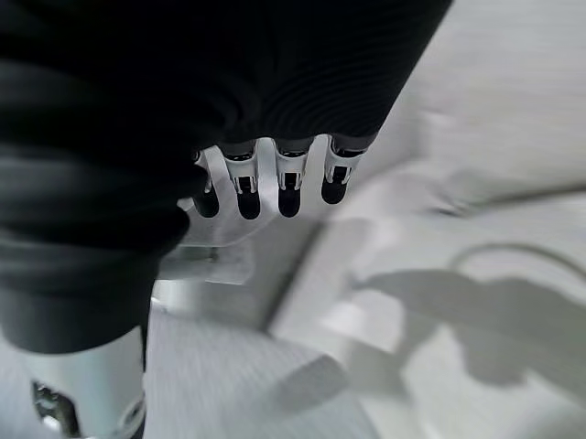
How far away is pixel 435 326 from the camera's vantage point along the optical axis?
0.307 m

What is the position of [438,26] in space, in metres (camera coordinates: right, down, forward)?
(0.033, -0.043, 0.060)

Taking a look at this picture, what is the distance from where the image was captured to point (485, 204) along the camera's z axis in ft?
1.122

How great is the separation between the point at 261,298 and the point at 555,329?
0.341m

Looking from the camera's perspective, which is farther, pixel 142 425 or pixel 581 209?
pixel 581 209

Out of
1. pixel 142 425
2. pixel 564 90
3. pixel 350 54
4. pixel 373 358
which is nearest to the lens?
pixel 350 54

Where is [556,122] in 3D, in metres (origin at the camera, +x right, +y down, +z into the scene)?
(0.251, -0.101, 0.259)

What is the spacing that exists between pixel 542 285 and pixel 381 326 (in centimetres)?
15.8

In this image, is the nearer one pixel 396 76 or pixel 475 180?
pixel 396 76

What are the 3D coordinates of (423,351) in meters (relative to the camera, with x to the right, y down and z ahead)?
(0.151, 0.124, 0.303)

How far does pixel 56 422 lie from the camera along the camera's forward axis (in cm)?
6.9

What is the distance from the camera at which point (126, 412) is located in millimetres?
77

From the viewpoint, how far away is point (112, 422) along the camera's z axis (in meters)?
0.074

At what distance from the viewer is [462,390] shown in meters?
0.264

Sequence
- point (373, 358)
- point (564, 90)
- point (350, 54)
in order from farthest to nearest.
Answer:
1. point (373, 358)
2. point (564, 90)
3. point (350, 54)

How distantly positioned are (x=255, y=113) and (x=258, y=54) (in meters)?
0.018

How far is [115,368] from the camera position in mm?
68

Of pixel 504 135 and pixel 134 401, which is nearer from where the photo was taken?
pixel 134 401

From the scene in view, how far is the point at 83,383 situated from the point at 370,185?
491mm

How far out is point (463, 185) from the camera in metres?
0.374

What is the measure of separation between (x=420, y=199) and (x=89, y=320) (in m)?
0.430

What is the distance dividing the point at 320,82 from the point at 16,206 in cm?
6.4

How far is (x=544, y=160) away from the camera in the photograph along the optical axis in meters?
0.286
